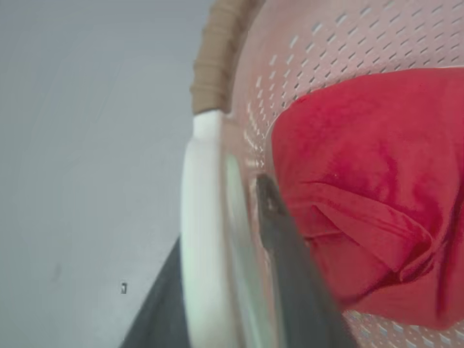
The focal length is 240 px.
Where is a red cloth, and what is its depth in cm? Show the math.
Location: (414, 150)
Opposite edges: (413, 70), (421, 325)
Apparent span = sqrt((421 - 413)**2 + (325 - 70)**2) = 255 px
Physical span ~ 21.9 cm
Depth = focal length * physical span / apparent span = 240 * 21.9 / 255 = 20.6 cm
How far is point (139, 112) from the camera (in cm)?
25.6
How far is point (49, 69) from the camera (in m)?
0.265
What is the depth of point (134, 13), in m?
0.257
